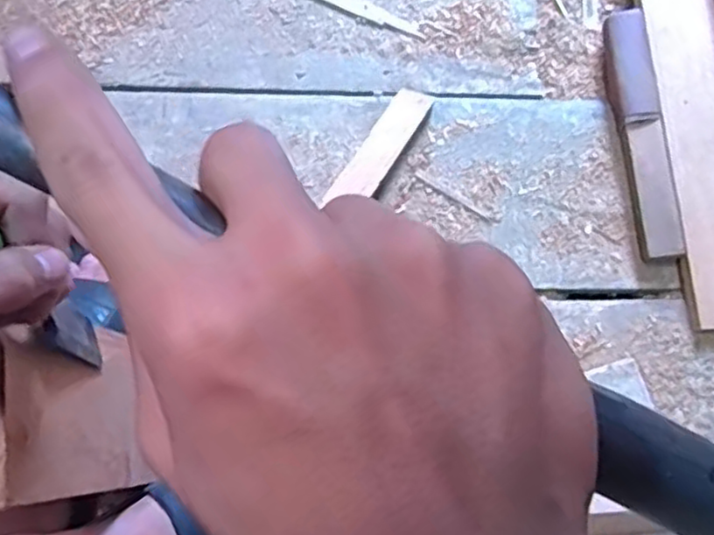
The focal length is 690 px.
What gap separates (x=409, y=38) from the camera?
0.65 meters

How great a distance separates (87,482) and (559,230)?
43.6 cm

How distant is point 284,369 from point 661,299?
1.859ft

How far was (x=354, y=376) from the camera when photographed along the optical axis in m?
0.12

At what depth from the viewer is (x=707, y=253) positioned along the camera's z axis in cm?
59.0

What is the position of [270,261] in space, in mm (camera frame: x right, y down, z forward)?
(-14, -1, 115)

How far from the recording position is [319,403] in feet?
0.38

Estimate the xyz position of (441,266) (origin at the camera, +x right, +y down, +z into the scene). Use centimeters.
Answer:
(1.6, 0.0, 12.6)

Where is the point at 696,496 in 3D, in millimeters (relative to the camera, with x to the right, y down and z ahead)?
(81, 55, 163)

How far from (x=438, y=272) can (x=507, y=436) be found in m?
0.03

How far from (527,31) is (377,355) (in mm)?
620

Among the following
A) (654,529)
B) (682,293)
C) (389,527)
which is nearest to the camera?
(389,527)

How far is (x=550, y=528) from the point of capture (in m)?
0.13

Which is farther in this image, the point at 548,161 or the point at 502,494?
the point at 548,161

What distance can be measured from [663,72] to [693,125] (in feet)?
0.19

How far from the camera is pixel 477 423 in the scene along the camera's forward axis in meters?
0.12

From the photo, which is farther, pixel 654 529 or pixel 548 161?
pixel 548 161

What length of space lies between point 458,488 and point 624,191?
56.6cm

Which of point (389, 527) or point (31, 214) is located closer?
point (389, 527)

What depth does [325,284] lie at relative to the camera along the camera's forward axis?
0.12 meters

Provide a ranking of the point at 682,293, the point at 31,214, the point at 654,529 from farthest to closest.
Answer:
1. the point at 682,293
2. the point at 654,529
3. the point at 31,214

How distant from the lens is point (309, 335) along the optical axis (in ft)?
0.37

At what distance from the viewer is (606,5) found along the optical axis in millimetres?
673
